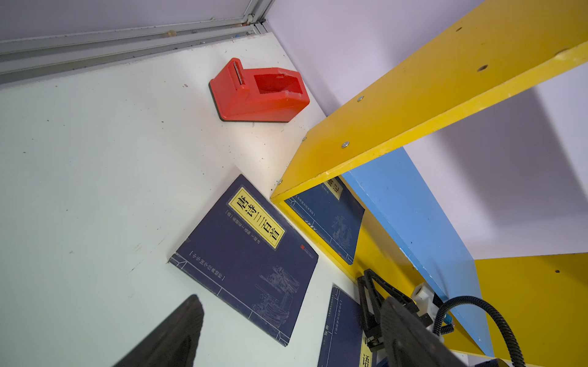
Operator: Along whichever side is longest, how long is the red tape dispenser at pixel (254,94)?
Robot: 16.1 centimetres
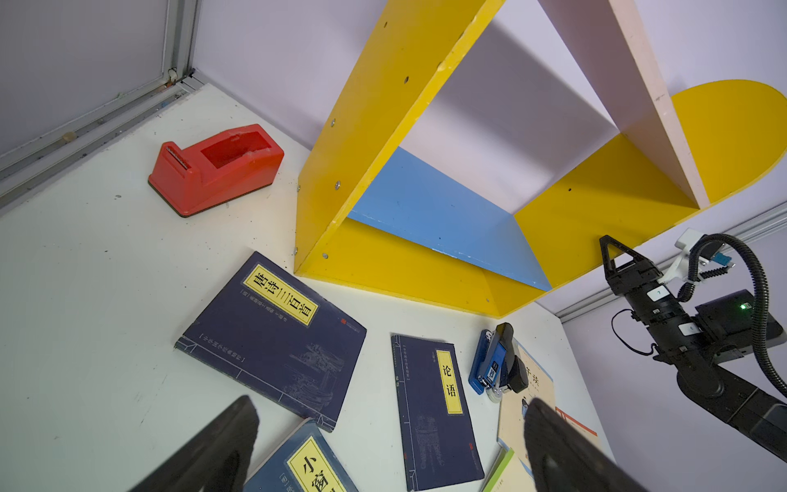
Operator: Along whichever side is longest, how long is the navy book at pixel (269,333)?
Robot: 19.1 centimetres
